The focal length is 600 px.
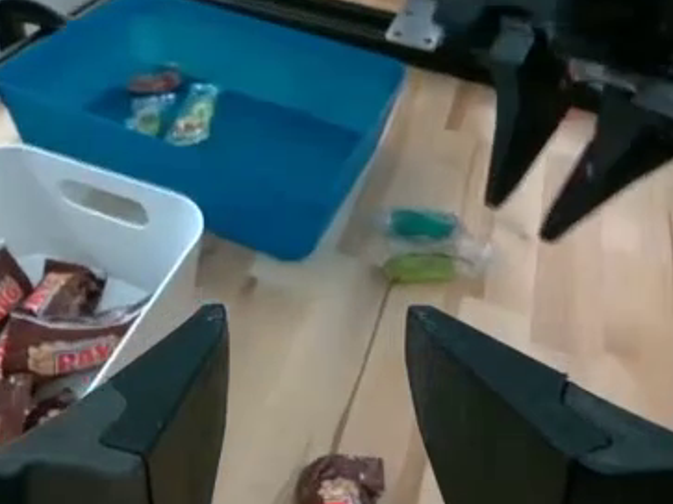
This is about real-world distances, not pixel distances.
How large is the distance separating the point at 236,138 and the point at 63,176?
0.598 ft

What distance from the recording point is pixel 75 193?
1.078 ft

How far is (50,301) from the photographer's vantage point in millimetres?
307

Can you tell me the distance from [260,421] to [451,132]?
1.051ft

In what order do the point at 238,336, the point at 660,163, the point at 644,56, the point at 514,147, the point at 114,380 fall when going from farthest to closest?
the point at 238,336
the point at 514,147
the point at 660,163
the point at 644,56
the point at 114,380

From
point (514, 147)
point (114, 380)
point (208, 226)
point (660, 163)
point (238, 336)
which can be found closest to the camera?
point (114, 380)

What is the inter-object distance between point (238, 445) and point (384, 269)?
6.07 inches

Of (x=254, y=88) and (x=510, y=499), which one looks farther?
(x=254, y=88)

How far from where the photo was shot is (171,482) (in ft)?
0.217

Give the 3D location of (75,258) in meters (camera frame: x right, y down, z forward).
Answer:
(-0.159, 0.004, 0.349)

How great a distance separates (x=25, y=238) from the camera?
340 mm

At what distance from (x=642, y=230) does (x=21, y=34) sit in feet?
1.851

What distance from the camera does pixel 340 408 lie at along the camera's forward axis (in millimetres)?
327

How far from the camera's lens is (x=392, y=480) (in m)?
0.304

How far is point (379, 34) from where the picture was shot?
23.82 inches

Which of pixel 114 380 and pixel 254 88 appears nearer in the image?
pixel 114 380

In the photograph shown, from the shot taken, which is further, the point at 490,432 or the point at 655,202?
the point at 655,202

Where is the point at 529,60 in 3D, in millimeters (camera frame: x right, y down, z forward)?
(93, -94, 300)

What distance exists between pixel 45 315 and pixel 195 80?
300mm

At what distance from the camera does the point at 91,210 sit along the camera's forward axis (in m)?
0.327

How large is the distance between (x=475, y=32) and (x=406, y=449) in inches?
8.56

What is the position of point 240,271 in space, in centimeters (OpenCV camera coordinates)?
(-6.2, 1.2, 38.1)

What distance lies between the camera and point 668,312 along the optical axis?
1.368 ft
